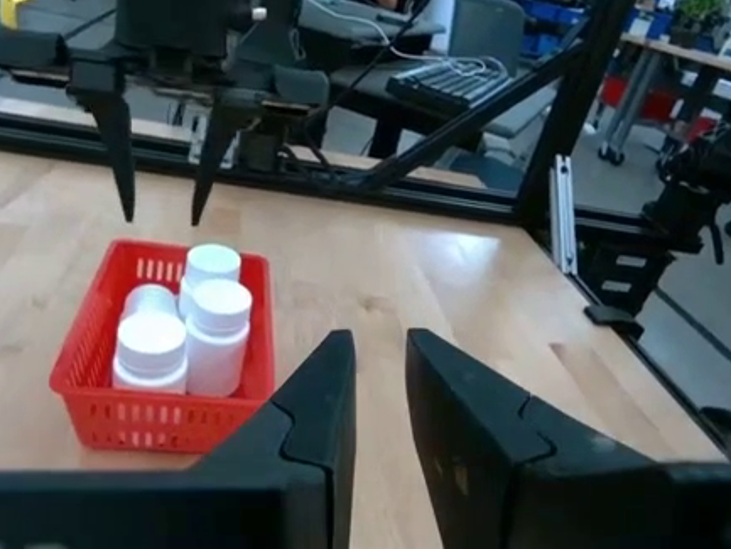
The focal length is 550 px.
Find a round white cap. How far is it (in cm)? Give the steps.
Pixel: (222, 296)
Opposite edges: (193, 304), (250, 304)
Size in pixels = 250 - 193 = 57 px
Physical size ≈ 3.4 cm
Distance = focal length · physical size / size in pixels = 550 · 3.4 / 57 = 32.8 cm
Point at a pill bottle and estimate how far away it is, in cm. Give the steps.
Pixel: (149, 369)
Opposite edges: (148, 389), (156, 313)
Size in pixels = √((156 - 148)² + (389 - 313)²) = 76 px
Physical size ≈ 4.1 cm
Distance = focal length · physical size / size in pixels = 550 · 4.1 / 76 = 29.7 cm
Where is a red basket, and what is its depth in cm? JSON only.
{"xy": [124, 419], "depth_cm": 29.2}
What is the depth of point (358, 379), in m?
0.405
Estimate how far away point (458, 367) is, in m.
0.086
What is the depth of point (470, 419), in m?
0.070
